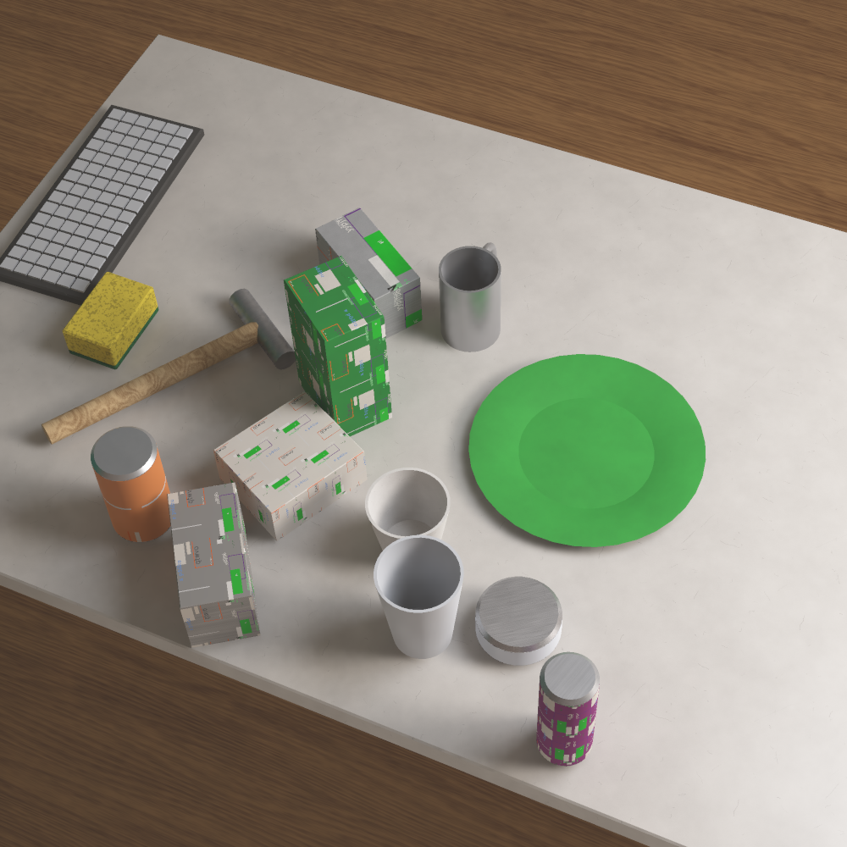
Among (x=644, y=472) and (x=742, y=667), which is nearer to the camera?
(x=742, y=667)

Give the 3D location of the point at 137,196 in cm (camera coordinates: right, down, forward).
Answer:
(-34.4, -27.2, 196.5)

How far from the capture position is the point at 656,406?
1765 millimetres

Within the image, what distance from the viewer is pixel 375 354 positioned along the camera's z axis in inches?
66.15

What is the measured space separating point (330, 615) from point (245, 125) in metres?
0.717

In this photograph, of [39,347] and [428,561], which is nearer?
[428,561]

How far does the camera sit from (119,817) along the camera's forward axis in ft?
7.915

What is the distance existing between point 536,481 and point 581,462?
54mm

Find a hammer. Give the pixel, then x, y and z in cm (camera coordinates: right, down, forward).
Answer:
(181, 368), at (-26.6, -6.0, 180.1)

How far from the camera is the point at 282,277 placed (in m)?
1.905

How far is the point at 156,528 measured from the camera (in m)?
1.680

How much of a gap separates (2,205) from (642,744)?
204.3 centimetres

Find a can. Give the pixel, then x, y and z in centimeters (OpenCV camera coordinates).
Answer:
[567,708], at (12.6, 25.0, 143.3)

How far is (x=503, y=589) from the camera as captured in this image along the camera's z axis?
160.8 cm

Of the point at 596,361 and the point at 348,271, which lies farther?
the point at 596,361

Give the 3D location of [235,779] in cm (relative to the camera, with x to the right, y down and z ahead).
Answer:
(-28.0, 53.2, 244.2)

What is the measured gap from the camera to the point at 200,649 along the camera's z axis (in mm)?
1620

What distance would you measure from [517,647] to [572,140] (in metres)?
1.826

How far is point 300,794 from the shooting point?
242.5cm
